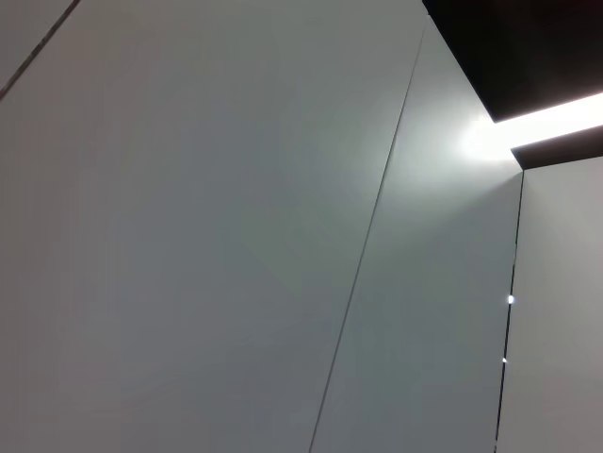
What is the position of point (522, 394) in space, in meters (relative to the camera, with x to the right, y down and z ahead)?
(0.365, 0.266, 0.933)

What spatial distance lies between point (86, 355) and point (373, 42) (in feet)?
1.861

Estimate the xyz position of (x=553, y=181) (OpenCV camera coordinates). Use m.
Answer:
(0.519, -0.095, 1.165)

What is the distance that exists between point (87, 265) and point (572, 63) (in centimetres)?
239.9

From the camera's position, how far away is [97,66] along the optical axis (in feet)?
1.455

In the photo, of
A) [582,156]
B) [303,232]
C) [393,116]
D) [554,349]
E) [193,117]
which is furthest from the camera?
[582,156]

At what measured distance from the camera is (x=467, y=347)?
0.887 metres

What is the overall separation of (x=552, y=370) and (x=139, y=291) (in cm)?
73.7

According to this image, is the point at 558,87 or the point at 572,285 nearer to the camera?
the point at 572,285

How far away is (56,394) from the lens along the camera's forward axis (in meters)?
0.392

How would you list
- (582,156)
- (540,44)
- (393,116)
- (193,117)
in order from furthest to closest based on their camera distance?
(582,156)
(540,44)
(393,116)
(193,117)

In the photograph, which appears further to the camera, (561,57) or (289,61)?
(561,57)

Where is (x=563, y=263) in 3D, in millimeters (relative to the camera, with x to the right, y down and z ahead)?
(480, 62, 1035)

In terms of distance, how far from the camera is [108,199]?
17.21 inches

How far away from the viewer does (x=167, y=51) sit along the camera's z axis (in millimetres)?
499

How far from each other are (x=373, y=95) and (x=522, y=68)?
75.83 inches

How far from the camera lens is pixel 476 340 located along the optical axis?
0.916 meters

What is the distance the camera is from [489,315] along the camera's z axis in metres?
0.970

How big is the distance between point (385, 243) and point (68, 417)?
453mm

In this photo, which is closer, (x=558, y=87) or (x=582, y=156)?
(x=558, y=87)

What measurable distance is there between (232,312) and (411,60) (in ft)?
1.753

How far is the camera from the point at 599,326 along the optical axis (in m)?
0.920

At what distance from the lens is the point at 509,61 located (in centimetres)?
239.2
